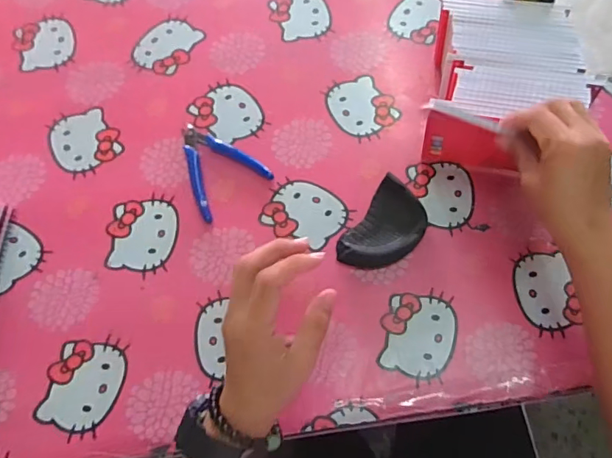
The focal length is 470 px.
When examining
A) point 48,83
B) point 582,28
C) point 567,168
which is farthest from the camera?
point 48,83

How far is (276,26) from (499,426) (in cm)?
58.5

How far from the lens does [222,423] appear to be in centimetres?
33.7

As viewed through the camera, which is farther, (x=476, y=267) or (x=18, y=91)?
(x=18, y=91)

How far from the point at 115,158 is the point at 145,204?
72 mm

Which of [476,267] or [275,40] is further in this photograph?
[275,40]

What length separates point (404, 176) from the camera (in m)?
0.510

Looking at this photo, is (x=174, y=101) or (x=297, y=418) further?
(x=174, y=101)

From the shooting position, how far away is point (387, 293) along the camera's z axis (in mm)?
468

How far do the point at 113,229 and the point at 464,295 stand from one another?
1.233 ft

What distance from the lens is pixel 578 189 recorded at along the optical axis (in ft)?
1.017

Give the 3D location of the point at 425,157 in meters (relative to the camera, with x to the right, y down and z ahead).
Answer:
(0.135, -0.080, 0.510)

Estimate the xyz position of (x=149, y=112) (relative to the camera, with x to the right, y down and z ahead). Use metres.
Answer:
(-0.177, -0.136, 0.585)

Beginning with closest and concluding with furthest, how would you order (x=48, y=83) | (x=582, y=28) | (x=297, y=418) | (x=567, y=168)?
(x=567, y=168) < (x=297, y=418) < (x=582, y=28) < (x=48, y=83)

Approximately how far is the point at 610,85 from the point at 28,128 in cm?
68.4

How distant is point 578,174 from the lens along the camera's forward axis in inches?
12.09

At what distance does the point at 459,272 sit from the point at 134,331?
1.080 ft

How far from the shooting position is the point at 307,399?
44.6 cm

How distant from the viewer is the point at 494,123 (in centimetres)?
36.8

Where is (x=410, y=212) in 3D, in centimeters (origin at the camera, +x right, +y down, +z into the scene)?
(11.1, -1.7, 47.9)

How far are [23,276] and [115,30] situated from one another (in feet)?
1.054

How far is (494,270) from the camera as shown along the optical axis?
45.8cm

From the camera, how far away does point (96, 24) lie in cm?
64.7
